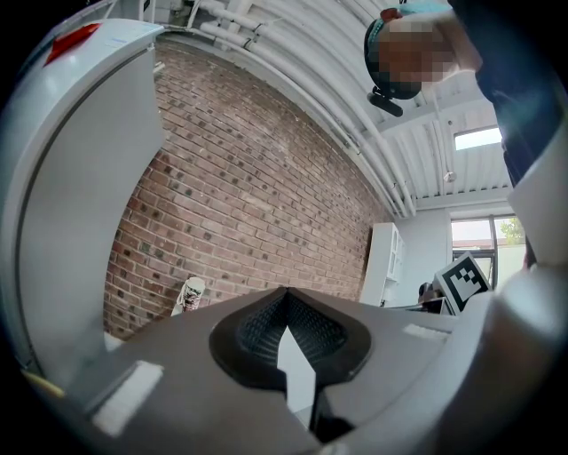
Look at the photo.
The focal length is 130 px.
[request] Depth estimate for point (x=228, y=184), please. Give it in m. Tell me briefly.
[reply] The range from the camera to point (x=228, y=184) is 0.698 m.
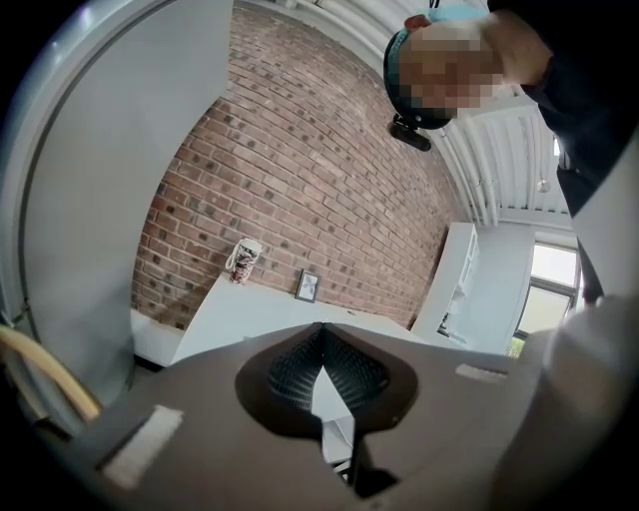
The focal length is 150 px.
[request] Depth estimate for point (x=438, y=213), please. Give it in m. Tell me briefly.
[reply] The range from the camera to point (x=438, y=213) is 1.258 m.
